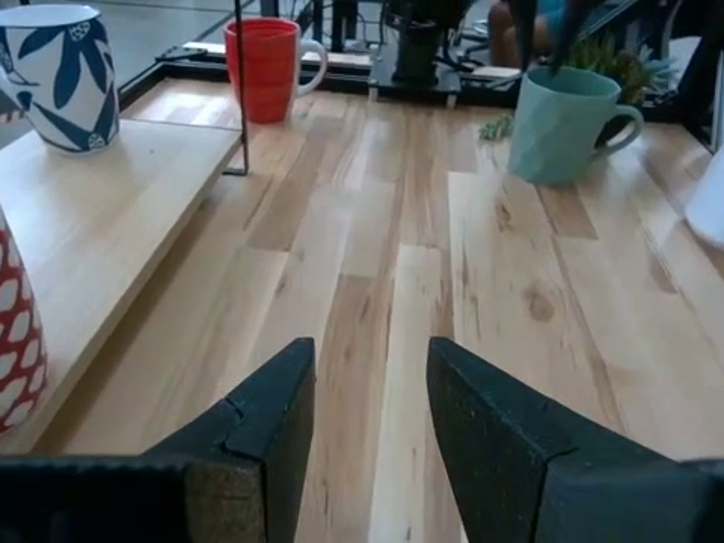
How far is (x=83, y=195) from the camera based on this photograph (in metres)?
0.363

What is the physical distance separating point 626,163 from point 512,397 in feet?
1.902

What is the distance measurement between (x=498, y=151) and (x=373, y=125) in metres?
0.153

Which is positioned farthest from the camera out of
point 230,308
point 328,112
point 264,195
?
point 328,112

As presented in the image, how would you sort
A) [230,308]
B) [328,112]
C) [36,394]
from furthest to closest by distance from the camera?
[328,112] > [230,308] > [36,394]

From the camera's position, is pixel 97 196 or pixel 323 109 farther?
pixel 323 109

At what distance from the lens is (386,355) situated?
1.050ft

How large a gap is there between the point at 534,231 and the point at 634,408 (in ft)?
0.615

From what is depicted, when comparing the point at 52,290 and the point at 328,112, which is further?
the point at 328,112

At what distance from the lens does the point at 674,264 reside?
42.2cm

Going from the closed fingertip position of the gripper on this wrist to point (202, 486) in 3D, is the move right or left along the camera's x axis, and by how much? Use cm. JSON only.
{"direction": "left", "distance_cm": 1.6}

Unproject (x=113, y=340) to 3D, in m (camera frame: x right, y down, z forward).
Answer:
(-0.164, 0.045, 0.312)

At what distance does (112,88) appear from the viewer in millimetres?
408

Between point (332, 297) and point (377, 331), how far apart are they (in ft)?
0.148

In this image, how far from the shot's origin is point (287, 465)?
0.234 ft

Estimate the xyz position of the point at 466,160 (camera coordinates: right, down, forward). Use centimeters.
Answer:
(11.5, -12.3, 54.9)

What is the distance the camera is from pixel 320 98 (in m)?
0.672

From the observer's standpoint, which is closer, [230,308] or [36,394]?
[36,394]

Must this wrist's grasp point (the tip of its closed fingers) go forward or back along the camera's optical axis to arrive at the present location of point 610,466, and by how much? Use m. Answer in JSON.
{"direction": "back", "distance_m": 0.052}

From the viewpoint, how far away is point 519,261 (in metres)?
0.411

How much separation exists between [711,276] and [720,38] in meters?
0.375

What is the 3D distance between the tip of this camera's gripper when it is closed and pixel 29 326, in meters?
0.171

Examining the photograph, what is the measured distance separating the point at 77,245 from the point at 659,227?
0.491m

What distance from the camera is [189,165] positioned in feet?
1.353

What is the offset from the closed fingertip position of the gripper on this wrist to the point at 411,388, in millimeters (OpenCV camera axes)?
(26, 51, 191)

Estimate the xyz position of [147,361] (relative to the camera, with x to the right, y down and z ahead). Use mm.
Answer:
(-136, 57, 301)

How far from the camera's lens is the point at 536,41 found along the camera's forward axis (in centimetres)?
50.4
